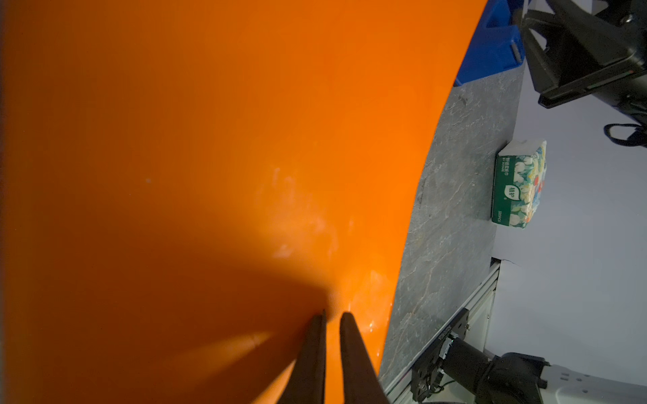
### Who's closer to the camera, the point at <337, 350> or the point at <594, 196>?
the point at <337, 350>

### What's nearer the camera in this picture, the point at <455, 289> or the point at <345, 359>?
the point at <345, 359>

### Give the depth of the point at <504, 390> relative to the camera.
around 31.7 cm

